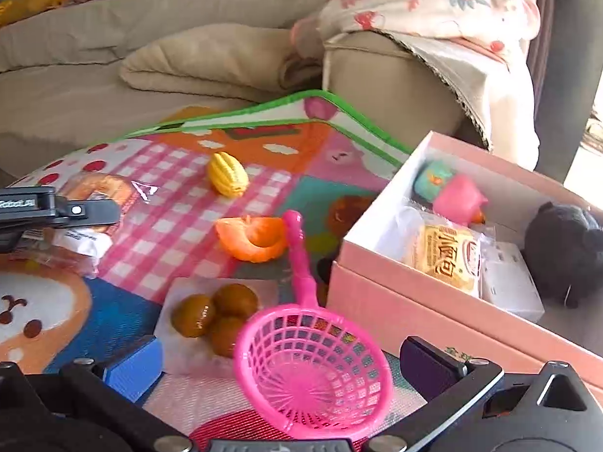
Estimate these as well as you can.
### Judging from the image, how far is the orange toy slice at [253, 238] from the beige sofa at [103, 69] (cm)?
118.3cm

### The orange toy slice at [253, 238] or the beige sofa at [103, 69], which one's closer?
the orange toy slice

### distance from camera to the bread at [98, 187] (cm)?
26.5cm

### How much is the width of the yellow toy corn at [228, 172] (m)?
0.034m

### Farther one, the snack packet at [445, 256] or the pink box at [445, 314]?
the snack packet

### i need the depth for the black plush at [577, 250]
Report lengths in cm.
20.1cm

